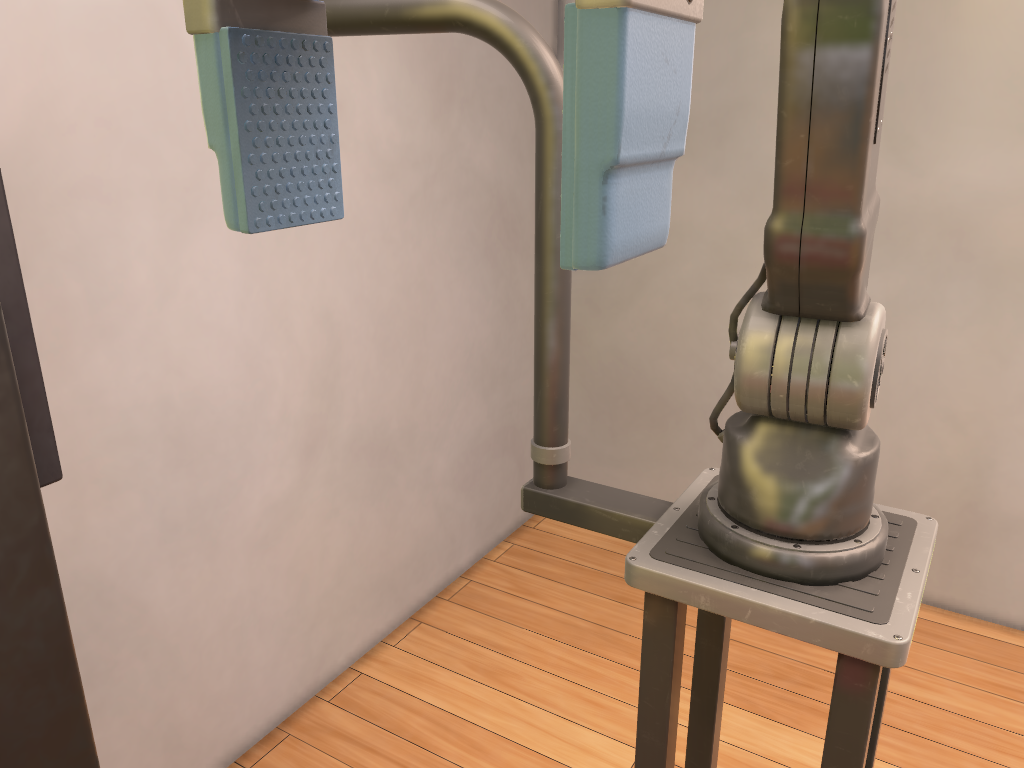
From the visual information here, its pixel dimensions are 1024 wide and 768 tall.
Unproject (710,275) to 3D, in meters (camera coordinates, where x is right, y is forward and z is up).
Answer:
(0.520, 2.137, 0.284)

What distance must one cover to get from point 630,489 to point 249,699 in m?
1.26

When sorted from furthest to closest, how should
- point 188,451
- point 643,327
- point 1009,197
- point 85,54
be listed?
point 643,327
point 1009,197
point 188,451
point 85,54

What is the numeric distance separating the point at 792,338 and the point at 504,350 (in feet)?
5.56

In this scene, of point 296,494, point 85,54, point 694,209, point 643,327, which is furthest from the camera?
point 643,327

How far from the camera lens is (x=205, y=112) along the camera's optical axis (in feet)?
0.71

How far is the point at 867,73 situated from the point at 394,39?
4.532 ft

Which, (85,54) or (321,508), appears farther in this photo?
(321,508)

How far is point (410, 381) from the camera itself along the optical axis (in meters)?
1.88

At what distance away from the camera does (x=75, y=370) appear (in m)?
1.18

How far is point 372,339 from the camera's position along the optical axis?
1736mm

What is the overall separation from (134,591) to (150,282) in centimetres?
50.4

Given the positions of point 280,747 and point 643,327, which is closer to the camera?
point 280,747

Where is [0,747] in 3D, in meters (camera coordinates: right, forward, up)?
(-0.498, 0.794, -0.354)

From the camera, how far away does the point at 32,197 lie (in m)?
1.09

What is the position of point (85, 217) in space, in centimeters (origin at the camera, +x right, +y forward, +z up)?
(-60.5, 115.7, 23.6)

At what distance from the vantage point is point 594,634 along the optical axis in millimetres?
1972

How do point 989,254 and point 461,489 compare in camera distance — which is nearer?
point 989,254

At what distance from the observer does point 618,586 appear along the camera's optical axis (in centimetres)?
216.6

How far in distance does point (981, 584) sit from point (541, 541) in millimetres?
1133

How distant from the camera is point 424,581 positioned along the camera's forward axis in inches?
81.49

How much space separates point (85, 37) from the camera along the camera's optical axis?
111.4 cm

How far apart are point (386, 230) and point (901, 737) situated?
1.48m
